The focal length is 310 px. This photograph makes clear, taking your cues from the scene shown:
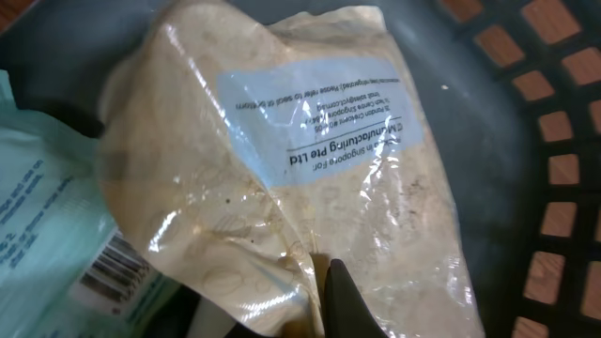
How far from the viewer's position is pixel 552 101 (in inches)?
6.33

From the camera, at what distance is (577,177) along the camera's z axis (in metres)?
0.158

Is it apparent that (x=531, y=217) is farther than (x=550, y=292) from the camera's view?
Yes

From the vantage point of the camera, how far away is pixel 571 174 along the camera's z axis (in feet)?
0.527

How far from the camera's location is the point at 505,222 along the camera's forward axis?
171 mm

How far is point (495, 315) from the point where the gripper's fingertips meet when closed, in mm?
125

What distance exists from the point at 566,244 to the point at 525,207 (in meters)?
0.027

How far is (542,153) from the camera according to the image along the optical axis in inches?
6.81

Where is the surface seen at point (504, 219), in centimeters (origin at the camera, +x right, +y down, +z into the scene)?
(11.5, 2.8, 17.2)

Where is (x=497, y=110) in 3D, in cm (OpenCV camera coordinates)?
(11.4, -3.5, 17.6)

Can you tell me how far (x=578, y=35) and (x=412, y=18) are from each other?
71 mm

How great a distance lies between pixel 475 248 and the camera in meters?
0.166

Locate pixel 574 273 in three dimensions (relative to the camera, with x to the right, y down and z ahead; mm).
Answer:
(129, 49, 142)

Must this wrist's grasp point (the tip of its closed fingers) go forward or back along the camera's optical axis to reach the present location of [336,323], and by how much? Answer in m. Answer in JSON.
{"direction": "back", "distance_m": 0.036}

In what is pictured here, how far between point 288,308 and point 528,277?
151 mm

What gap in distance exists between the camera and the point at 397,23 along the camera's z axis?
0.156 metres

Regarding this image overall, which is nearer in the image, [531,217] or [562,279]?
[562,279]

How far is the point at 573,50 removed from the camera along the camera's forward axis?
0.139 m

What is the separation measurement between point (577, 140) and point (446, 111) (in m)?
0.068

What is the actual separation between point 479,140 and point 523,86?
1.38 inches

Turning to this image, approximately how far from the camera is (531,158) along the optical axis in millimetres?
176

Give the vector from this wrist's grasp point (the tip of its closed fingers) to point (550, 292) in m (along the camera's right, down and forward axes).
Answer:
(0.121, 0.025, 0.050)

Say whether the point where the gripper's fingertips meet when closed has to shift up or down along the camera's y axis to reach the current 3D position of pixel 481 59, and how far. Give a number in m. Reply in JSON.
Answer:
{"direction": "up", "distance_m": 0.093}

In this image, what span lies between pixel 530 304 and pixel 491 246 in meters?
0.031
